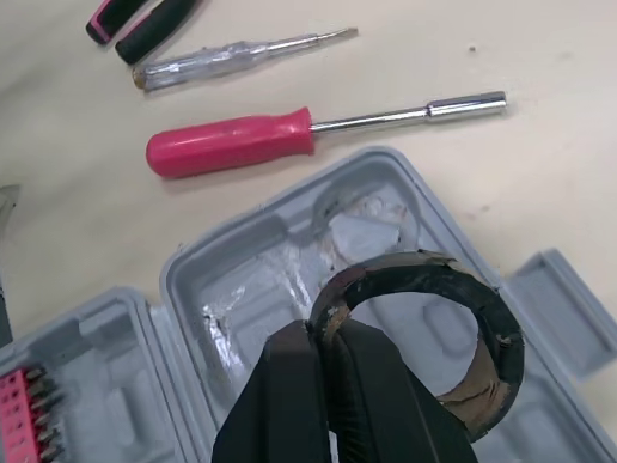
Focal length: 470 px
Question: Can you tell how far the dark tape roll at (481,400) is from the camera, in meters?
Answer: 0.088 m.

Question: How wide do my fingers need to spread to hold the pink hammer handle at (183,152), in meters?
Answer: 0.023 m.

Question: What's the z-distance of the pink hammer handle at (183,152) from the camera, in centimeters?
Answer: 24.4 cm.

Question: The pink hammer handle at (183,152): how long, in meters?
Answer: 0.088 m.

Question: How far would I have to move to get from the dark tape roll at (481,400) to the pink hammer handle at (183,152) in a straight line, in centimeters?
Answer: 20.1 cm.

